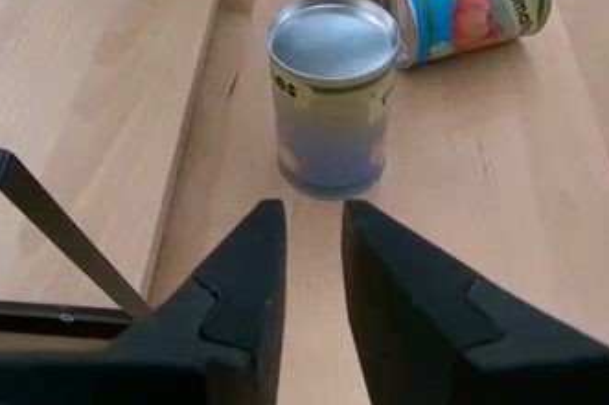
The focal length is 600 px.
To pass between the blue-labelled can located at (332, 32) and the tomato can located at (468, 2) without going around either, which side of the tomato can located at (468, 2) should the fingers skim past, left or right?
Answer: left
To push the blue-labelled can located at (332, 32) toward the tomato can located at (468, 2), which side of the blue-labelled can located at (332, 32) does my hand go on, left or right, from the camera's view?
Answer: left
